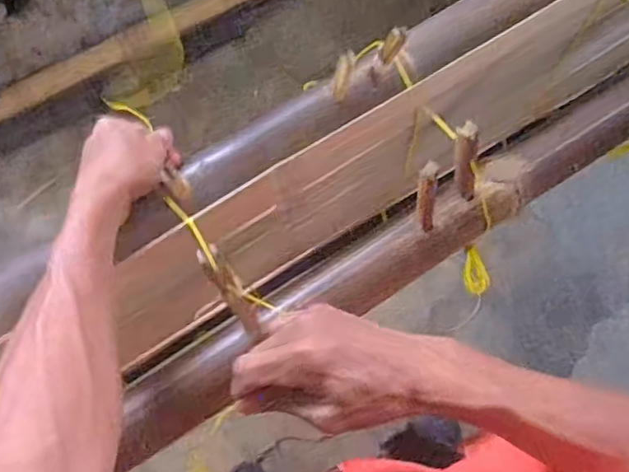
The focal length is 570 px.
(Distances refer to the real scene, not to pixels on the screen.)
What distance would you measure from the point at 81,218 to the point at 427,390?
0.229 m

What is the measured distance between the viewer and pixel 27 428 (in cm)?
26.3

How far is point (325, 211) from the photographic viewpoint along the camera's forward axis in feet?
1.716

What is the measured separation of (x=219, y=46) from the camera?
143.4cm

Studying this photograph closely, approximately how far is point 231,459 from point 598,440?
0.954m

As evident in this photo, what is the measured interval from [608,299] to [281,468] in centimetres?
79.6

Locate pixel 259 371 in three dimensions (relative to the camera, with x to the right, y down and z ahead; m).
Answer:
(-0.031, 0.074, 0.314)

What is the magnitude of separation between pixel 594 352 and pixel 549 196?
0.360 meters

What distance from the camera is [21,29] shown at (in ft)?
4.241

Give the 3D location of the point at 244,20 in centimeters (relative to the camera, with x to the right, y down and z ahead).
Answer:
(-17.8, -53.6, 140.7)

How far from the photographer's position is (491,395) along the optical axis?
322mm

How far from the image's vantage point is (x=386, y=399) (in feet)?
1.047

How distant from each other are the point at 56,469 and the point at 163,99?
51.45 inches

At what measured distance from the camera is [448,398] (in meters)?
0.321

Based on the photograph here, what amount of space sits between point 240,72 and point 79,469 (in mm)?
1299

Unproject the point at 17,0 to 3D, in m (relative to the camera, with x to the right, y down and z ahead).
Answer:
(-0.662, -0.523, 1.241)

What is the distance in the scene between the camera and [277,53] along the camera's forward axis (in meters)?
1.442

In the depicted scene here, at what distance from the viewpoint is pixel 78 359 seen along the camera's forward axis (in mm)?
299
